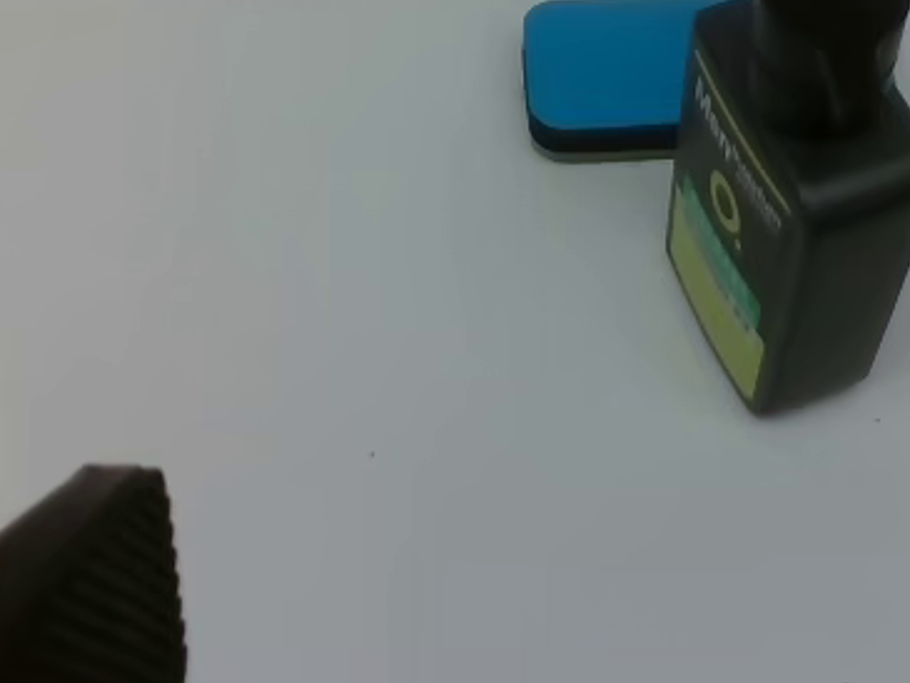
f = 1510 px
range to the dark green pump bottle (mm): 324
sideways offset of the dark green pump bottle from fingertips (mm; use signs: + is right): +39
